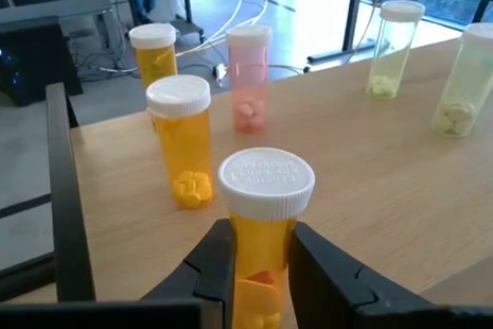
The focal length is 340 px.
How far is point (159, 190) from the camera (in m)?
0.191
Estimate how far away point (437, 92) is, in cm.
26.7
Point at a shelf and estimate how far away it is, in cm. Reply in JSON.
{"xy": [399, 149], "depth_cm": 21.3}
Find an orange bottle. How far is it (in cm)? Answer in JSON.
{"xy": [263, 232], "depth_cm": 9.5}
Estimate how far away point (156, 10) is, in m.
2.848
